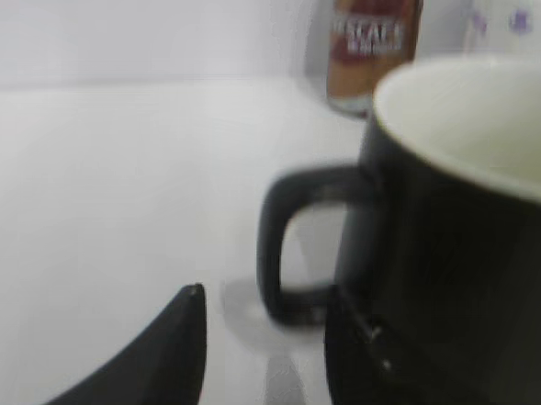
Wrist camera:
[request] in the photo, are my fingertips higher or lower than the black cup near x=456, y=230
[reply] lower
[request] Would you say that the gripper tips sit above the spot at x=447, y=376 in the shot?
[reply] yes
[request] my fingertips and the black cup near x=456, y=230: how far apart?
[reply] 2.1 in
